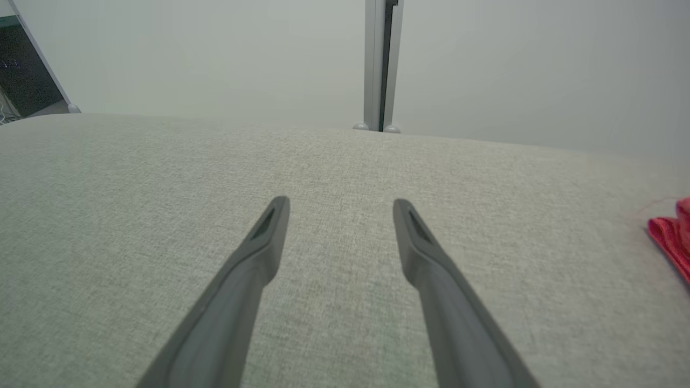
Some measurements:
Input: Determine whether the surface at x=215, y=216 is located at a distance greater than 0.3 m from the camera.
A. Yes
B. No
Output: B
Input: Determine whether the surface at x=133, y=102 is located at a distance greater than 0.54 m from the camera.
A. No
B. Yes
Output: B
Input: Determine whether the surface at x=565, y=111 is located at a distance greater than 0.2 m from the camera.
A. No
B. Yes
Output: B
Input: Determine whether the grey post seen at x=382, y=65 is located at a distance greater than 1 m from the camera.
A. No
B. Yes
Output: A
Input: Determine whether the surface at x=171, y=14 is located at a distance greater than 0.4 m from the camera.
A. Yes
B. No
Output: A
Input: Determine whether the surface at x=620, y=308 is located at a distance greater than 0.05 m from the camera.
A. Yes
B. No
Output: A
